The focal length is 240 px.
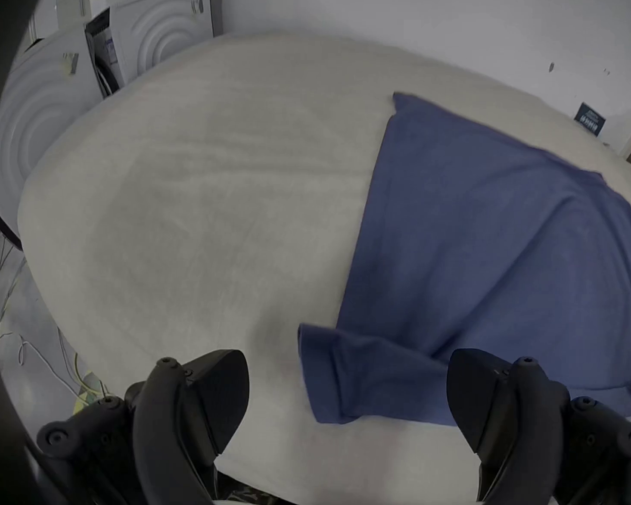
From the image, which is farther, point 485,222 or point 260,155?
point 260,155

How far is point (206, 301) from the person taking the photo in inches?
6.95

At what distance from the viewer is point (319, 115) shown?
31.3 centimetres

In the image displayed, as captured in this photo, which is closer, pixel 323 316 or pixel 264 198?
pixel 323 316

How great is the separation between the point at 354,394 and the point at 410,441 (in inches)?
2.14

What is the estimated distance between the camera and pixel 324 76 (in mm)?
403

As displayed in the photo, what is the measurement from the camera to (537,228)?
20.6cm

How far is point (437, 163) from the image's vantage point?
0.852 ft

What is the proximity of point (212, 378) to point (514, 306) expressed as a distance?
8.87 inches

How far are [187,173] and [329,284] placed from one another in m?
0.210

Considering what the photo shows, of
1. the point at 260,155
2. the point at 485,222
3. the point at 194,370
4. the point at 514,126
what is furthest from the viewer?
the point at 514,126

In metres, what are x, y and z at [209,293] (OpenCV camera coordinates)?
(-0.084, 0.032, 0.180)

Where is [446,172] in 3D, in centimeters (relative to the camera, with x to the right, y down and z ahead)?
(15.5, -9.6, 25.2)

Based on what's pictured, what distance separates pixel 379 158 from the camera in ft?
0.852

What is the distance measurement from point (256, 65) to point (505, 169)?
563 mm

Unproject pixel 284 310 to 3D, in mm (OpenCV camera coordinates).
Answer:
(-23, 42, 173)

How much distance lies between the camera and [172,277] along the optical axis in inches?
7.35

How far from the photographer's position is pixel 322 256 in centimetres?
19.5

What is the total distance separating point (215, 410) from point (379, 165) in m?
0.261

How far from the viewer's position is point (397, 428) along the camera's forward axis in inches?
5.07

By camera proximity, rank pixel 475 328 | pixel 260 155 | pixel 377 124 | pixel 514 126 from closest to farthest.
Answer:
pixel 475 328, pixel 260 155, pixel 377 124, pixel 514 126

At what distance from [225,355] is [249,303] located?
3.31 inches

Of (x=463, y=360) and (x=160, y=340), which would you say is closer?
(x=463, y=360)
